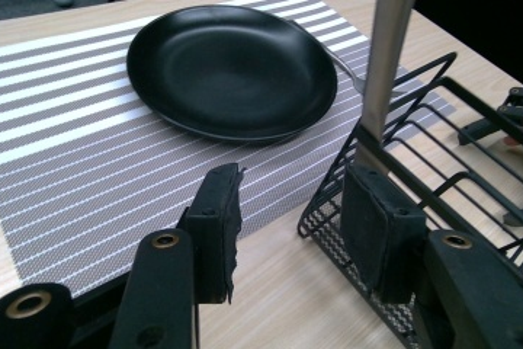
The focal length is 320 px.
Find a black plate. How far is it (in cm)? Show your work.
Pixel: (233, 73)
Endpoints: (128, 74), (334, 74)
Span in pixels = 334 - 128 = 206 px
Real span ≈ 20.4 cm
Distance from the camera = focal length × real span / span in pixels = 320 × 20.4 / 206 = 31.7 cm
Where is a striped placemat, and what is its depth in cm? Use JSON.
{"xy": [93, 170], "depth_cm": 25.5}
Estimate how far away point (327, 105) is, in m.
0.301
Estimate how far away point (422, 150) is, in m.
0.331
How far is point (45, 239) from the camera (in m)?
0.220
